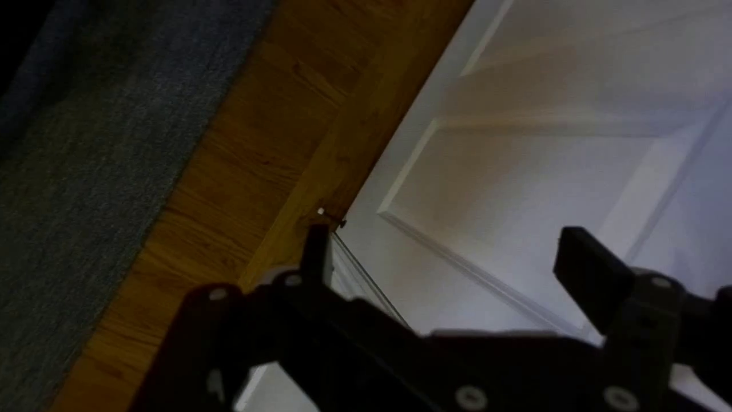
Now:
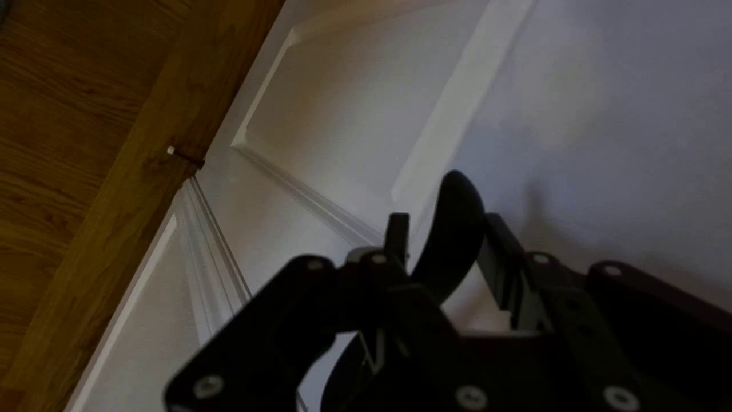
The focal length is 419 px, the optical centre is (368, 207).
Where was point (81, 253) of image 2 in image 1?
[243, 291]
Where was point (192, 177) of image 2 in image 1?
[333, 233]
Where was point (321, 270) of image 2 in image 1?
on the gripper
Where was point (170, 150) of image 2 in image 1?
[320, 211]
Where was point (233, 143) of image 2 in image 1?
[379, 210]
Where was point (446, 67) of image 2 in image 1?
[607, 186]
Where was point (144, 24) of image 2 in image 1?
[310, 111]
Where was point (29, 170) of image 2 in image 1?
[217, 222]
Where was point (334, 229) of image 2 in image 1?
[506, 302]
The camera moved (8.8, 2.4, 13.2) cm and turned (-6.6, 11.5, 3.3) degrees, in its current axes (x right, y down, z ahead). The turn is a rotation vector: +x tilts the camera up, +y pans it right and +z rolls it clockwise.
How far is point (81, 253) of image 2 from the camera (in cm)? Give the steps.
Match in image 1: (243, 291)
Lens distortion: small
Without the rotation = (243, 291) rotated by (6.6, -11.5, -3.3) degrees = (152, 256)
Disparity in x = 152 − 81 = 71 px
Pixels from centre = 152 − 368 = -216 px
Depth = (focal length × move right − pixels from centre × move ahead) / disparity = (419 × 8.8 − (-216) × 13.2) / 71 = (3687.2 − (-2851.2)) / 71 = 6538.4 / 71 = 92.1 cm
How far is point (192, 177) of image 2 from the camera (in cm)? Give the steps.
Match in image 1: (333, 233)
Lens distortion: small
Without the rotation = (333, 233) rotated by (6.6, -11.5, -3.3) degrees = (246, 189)
Disparity in x = 246 − 192 = 54 px
Pixels from centre = 246 − 368 = -122 px
Depth = (focal length × move right − pixels from centre × move ahead) / disparity = (419 × 8.8 − (-122) × 13.2) / 54 = (3687.2 − (-1610.4)) / 54 = 5297.6 / 54 = 98.1 cm
